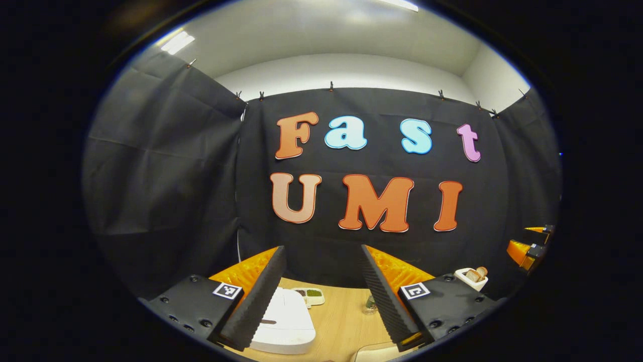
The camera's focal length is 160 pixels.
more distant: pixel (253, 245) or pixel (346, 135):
pixel (253, 245)
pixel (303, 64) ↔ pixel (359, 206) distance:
155.4 cm
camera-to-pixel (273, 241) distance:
97.9 cm
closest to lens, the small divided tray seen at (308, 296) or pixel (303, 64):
the small divided tray seen at (308, 296)
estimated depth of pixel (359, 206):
79.7 cm
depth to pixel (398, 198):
73.2 cm
